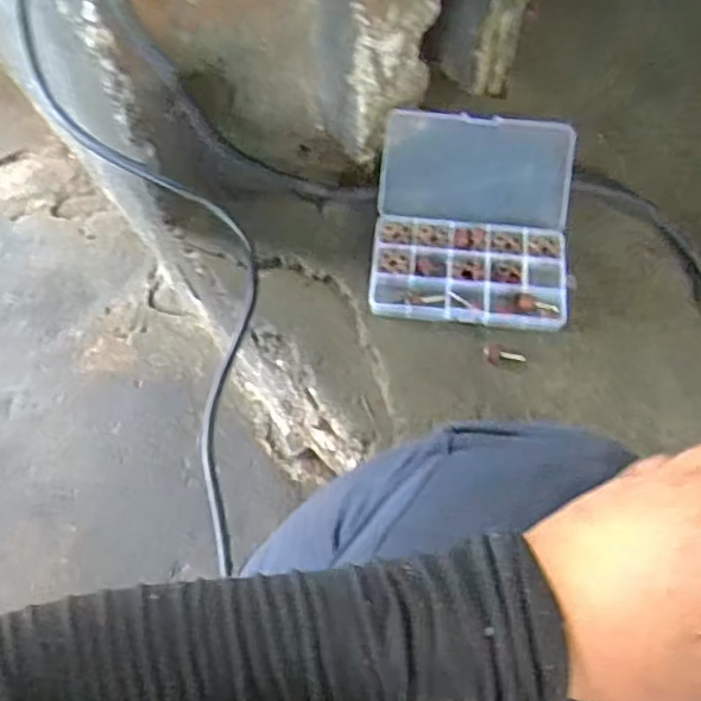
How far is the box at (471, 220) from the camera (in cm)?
65.9
